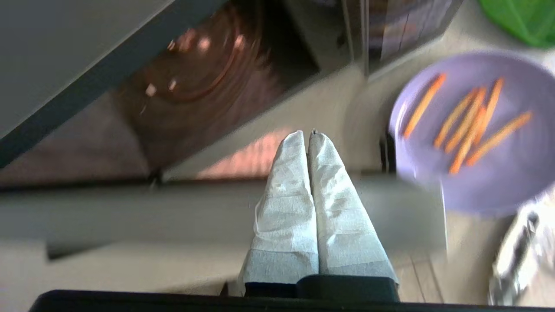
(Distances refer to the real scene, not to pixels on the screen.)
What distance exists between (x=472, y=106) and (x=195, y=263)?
45.8 centimetres

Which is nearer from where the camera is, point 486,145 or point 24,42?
point 24,42

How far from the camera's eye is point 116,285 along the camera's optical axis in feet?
1.681

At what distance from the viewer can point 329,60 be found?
331 mm

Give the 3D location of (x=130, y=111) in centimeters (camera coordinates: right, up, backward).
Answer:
(-22.1, 6.7, -41.4)

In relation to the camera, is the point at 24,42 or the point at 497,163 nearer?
the point at 24,42

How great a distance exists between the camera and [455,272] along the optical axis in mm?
361

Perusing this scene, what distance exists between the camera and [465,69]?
335 millimetres

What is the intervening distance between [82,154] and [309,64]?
338 mm

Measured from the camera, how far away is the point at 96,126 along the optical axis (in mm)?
411

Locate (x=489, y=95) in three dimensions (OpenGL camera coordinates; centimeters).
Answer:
(25.4, 7.3, -33.4)

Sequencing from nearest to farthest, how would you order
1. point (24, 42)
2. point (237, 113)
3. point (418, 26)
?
point (24, 42) → point (418, 26) → point (237, 113)

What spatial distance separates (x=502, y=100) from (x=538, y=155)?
75 millimetres

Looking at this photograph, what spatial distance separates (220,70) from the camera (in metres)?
0.383

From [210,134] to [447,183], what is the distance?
31.7 cm

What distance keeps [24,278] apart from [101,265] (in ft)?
0.748

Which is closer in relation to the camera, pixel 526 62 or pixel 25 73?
pixel 25 73

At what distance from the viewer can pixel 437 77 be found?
0.344 m

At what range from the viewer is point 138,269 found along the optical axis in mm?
495

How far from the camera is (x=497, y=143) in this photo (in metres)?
0.334

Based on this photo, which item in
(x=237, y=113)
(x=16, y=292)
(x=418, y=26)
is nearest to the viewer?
(x=418, y=26)

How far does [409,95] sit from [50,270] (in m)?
0.736

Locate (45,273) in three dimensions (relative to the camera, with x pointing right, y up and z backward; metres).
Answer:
(-0.481, -0.242, -0.571)
